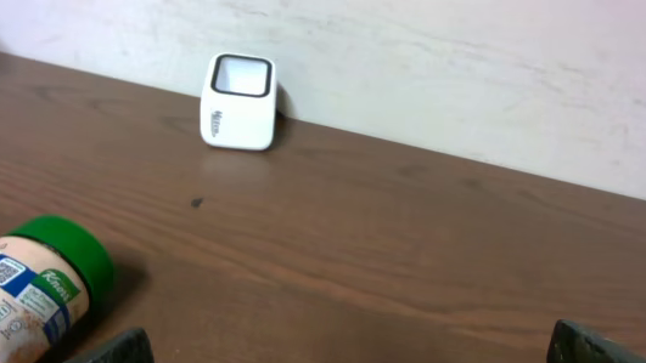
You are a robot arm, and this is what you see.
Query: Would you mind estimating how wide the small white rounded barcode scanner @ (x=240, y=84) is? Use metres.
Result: Something like 0.086 metres.
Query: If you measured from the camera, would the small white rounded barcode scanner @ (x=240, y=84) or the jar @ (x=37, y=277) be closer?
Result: The closer one is the jar.
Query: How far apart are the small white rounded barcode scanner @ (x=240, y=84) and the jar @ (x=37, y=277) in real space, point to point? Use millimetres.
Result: It comes to 347 millimetres.
